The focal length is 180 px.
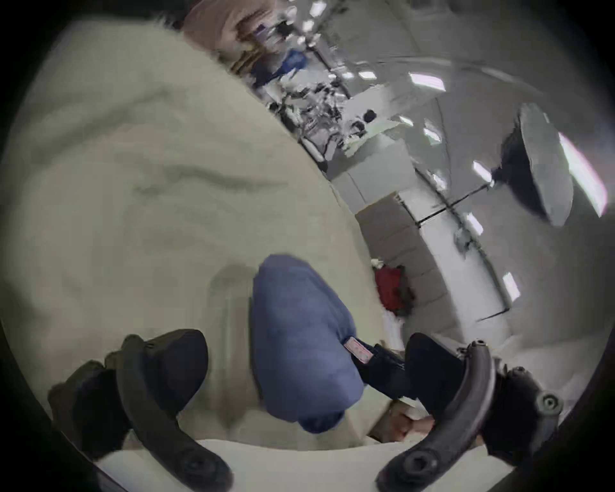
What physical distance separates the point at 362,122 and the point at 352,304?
297.9cm

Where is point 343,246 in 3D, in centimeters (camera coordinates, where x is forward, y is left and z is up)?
(57.6, -11.2, 0.1)

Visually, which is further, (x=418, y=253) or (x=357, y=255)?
(x=418, y=253)

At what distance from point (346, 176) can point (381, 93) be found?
3.87 meters

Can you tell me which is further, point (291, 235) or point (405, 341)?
point (405, 341)

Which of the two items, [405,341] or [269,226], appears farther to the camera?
[405,341]

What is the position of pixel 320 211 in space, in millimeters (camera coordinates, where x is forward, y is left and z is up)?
(516, -35, 101)

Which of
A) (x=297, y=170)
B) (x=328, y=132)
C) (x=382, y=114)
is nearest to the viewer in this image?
(x=297, y=170)

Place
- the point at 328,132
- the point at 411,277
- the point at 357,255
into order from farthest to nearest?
the point at 328,132, the point at 411,277, the point at 357,255

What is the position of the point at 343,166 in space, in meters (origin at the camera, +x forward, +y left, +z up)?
(3.248, -0.675, 1.547)

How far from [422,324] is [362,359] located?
754mm

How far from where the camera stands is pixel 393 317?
0.79m

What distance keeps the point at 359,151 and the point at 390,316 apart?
11.056 feet

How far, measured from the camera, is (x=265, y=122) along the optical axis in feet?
1.55

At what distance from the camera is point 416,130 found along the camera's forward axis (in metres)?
5.26

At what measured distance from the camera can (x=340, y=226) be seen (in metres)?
0.68

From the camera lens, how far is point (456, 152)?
4761 millimetres

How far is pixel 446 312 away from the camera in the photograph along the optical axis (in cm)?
69.7

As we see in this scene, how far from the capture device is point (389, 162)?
287.2 cm

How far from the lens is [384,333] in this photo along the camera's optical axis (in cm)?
60.5

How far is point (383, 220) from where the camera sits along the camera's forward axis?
1.16m

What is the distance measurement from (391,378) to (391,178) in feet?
11.74

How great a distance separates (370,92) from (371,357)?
6.42 m
